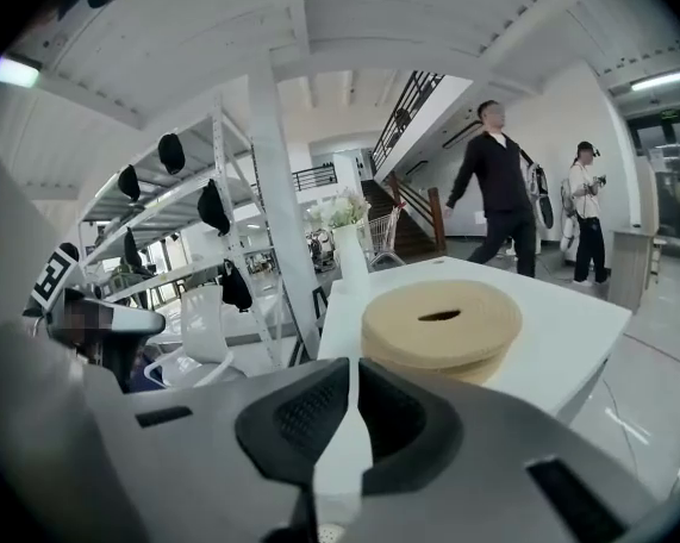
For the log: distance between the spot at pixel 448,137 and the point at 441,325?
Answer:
448.3 cm
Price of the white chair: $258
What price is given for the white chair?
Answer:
$258
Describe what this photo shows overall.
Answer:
A wide, distorted view of a bright indoor space, with a gripper's dark jaws at the bottom holding a pale, flat-ended object. Just beyond it is a white table with a round tan object and a vase of flowers. Metal shelving with black items hanging from it stands on the left, while two people and a staircase are in the background.
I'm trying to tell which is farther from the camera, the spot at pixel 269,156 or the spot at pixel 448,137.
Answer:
the spot at pixel 448,137
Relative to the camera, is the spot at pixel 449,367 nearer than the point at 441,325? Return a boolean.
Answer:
true
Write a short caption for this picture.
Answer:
Gripper at a white table in a bright hall
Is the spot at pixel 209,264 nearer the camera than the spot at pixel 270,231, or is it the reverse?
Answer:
the spot at pixel 209,264
